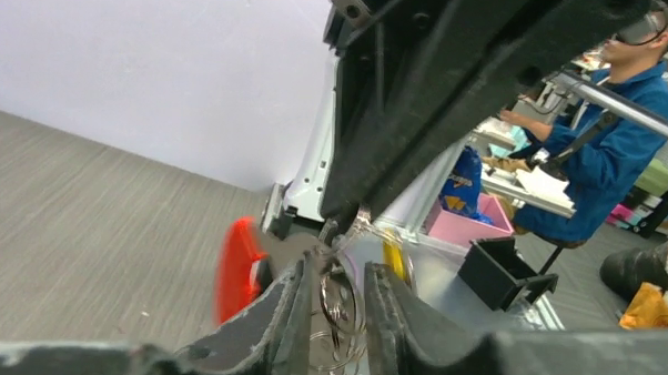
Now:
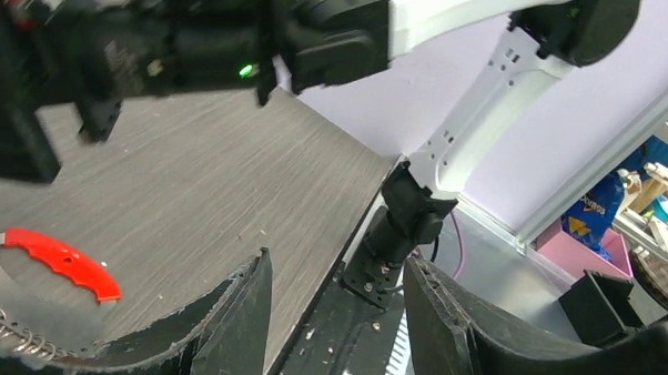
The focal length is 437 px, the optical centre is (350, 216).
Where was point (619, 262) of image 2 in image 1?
[499, 222]
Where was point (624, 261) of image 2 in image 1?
[502, 219]
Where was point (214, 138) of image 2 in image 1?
[64, 229]
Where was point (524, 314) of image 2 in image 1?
[434, 299]
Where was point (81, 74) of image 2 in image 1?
out of view
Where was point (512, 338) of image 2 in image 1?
on the gripper
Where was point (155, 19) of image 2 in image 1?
out of view
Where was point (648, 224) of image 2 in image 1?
[516, 177]
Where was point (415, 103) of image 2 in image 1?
[272, 132]
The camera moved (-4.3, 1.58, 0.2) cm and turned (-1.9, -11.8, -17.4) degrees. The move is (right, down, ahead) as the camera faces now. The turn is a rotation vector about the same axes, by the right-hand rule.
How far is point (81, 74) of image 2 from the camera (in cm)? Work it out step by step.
In image 1: out of view, so can't triangulate
Depth by eye ~ 25.2 cm
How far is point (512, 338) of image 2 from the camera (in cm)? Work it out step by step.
In image 1: it moves with the camera, so can't triangulate
Depth by eye ~ 7.7 cm
